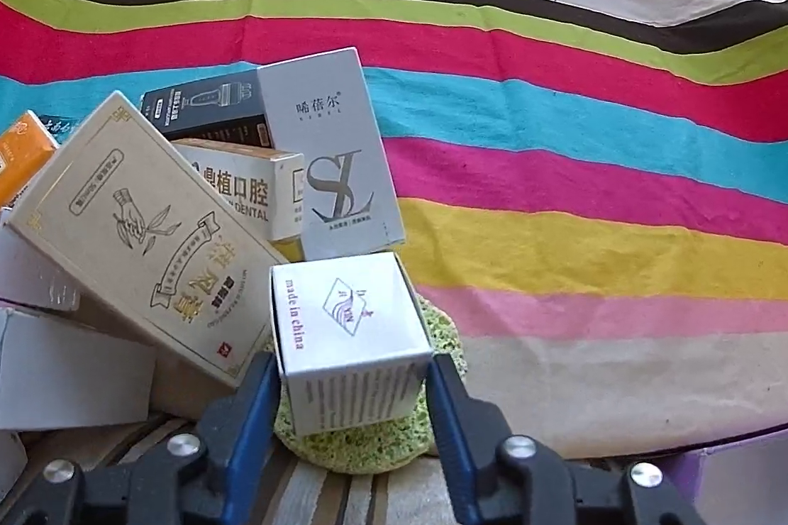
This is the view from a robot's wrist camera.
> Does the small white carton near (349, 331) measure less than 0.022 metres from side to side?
no
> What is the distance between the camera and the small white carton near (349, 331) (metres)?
Roughly 0.116 metres.
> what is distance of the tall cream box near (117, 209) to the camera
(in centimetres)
Depth: 11.2 centimetres.
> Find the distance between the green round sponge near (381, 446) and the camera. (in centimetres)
It's 14.4 centimetres away.
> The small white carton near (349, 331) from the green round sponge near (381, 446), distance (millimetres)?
Around 57 millimetres.
